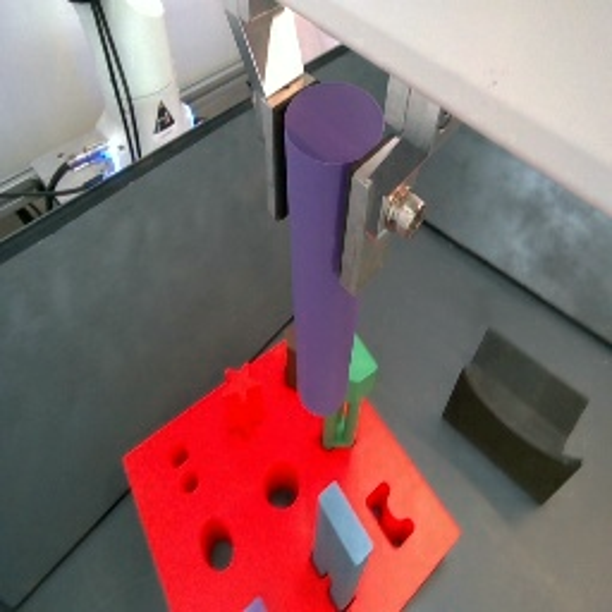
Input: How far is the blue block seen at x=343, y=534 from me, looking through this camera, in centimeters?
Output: 23.7 centimeters.
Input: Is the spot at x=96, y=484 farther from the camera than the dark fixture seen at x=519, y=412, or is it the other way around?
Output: The dark fixture seen at x=519, y=412.
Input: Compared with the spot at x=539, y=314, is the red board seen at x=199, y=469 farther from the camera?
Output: No.
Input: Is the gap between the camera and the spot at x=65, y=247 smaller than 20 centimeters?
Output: No.
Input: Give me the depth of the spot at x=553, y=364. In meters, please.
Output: 0.488 meters.
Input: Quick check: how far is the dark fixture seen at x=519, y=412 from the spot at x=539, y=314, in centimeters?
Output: 14.8 centimeters.
